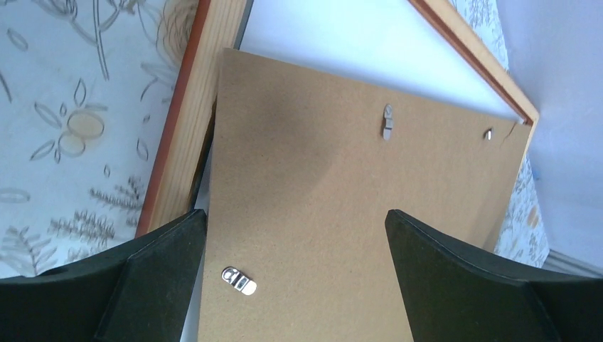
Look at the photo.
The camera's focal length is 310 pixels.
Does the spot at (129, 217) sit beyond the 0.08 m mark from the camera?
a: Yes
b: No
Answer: a
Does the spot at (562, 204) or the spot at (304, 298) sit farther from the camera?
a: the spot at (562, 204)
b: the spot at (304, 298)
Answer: a
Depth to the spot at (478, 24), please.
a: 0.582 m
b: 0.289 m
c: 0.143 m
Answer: b
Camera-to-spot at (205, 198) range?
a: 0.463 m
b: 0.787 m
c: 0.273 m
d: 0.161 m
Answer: d
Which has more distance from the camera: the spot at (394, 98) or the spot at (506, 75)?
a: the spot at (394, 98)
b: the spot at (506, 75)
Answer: b
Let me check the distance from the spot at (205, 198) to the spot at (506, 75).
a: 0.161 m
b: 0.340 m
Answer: b
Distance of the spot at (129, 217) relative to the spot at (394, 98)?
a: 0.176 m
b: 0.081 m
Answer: a
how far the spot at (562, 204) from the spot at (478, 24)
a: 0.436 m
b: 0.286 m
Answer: a
